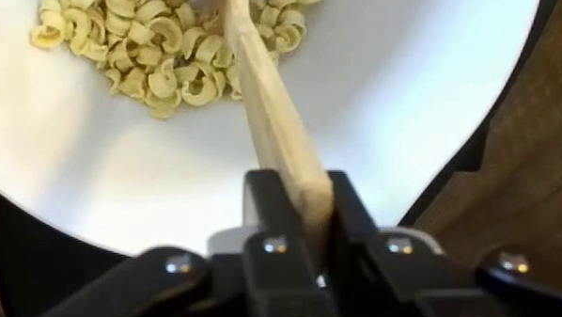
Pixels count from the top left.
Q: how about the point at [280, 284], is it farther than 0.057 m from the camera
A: Yep.
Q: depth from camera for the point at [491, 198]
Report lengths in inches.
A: 52 in.
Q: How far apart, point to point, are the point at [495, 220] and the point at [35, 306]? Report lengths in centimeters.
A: 103 cm.
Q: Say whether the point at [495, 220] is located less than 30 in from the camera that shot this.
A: Nope.
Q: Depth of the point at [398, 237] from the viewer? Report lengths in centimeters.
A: 14 cm.
